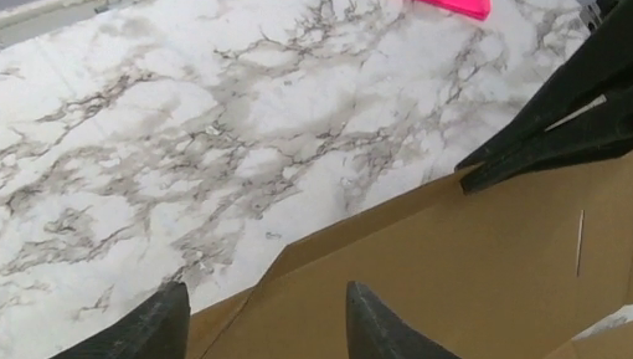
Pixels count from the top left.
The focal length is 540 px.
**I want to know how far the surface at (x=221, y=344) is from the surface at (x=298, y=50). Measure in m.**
The distance is about 0.346 m.

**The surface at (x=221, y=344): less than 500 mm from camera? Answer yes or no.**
yes

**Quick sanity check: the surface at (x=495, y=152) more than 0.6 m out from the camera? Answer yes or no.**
no

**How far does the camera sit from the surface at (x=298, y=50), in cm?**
The camera is 52.2 cm from the surface at (x=298, y=50).

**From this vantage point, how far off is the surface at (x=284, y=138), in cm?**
The depth is 47.1 cm.

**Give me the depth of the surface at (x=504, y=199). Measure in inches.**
The depth is 12.0 in.

